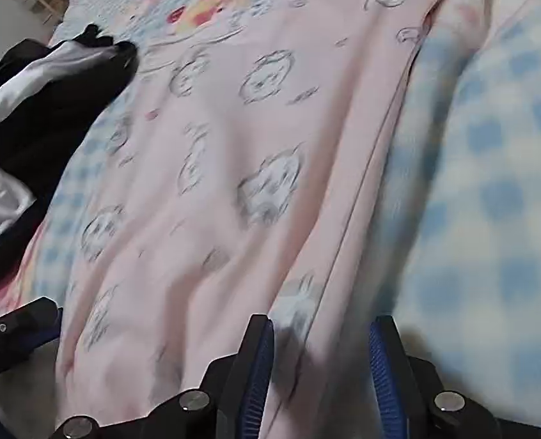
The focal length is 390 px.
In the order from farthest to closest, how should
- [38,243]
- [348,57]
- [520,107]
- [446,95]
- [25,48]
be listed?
[25,48], [38,243], [348,57], [446,95], [520,107]

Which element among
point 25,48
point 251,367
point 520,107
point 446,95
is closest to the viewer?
point 251,367

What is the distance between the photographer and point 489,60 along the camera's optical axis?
0.466ft

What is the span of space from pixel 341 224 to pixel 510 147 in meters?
0.070

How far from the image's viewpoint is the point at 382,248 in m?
0.139

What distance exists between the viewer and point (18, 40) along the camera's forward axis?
2.027 m

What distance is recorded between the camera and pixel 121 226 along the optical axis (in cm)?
24.6

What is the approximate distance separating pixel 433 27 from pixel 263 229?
135 mm

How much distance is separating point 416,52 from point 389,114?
0.043 meters

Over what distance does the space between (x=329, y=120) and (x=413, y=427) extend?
141 mm

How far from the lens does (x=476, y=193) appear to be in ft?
0.413

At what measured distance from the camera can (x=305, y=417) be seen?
0.116m

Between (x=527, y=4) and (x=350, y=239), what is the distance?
0.145 metres

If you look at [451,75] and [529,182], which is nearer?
[529,182]

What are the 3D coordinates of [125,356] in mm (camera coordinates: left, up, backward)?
(76, -70, -184)

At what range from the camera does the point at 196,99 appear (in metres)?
0.279

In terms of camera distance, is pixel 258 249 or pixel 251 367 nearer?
pixel 251 367

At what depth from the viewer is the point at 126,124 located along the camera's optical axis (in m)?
0.333

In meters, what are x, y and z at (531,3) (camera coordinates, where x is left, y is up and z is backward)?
(-0.121, 0.106, -0.135)

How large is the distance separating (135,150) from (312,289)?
220 millimetres

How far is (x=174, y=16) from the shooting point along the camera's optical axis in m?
0.406

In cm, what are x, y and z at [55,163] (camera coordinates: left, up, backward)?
(23.8, 6.2, -38.2)

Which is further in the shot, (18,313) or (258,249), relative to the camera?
(18,313)
